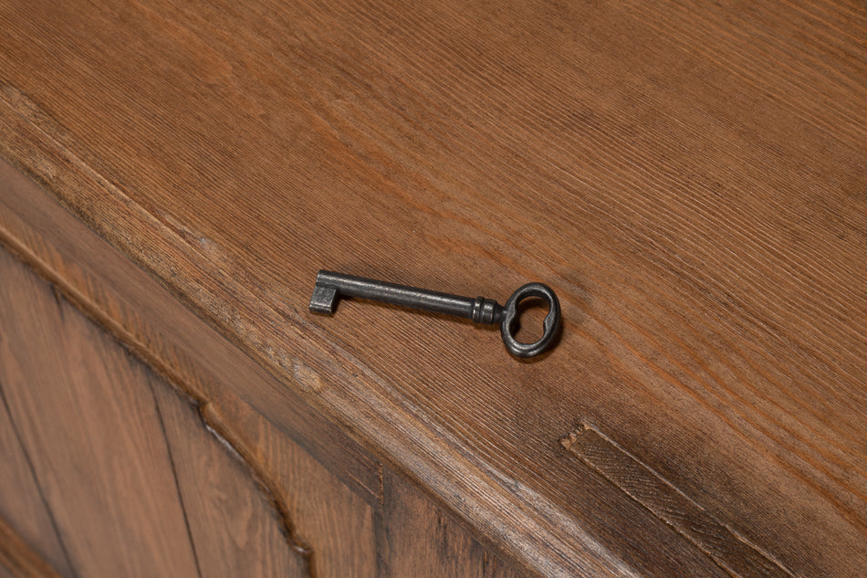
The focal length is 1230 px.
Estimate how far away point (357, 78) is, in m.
0.416
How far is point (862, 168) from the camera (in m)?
0.393
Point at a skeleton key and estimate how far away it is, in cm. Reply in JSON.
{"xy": [443, 304], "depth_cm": 36.4}
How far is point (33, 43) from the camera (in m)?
0.428
